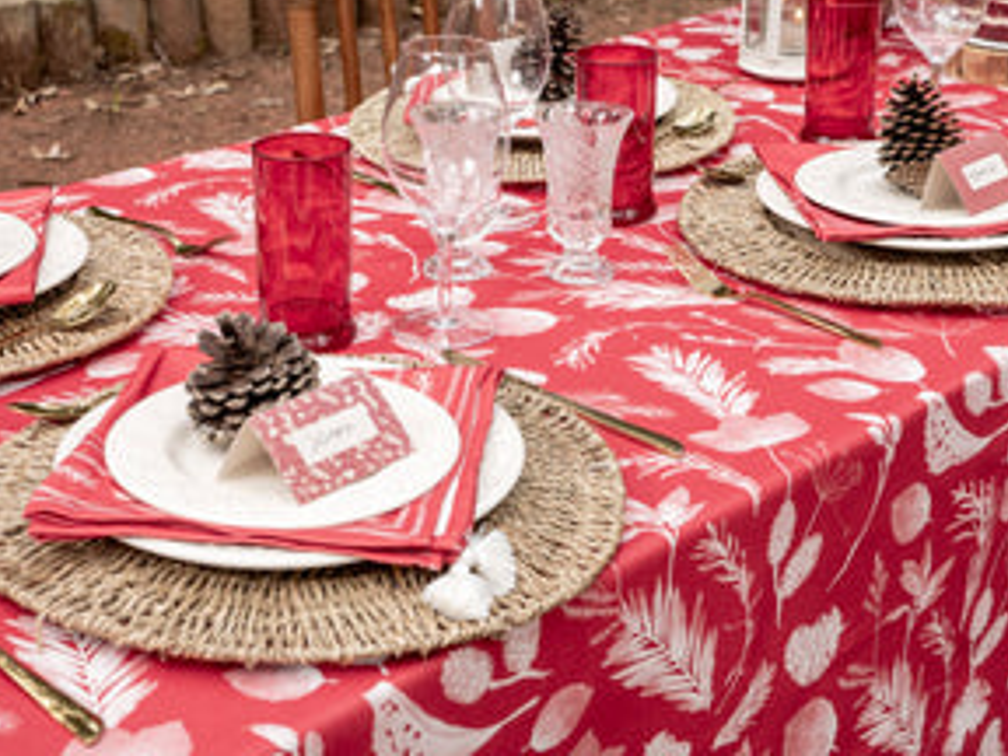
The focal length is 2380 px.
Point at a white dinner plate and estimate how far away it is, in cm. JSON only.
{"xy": [274, 558], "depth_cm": 130.5}
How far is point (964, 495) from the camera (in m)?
1.637
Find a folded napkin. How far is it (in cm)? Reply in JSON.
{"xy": [365, 537], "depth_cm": 131.4}
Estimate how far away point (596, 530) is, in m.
1.368
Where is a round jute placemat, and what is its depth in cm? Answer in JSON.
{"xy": [299, 600], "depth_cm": 130.0}
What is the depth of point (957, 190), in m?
1.819
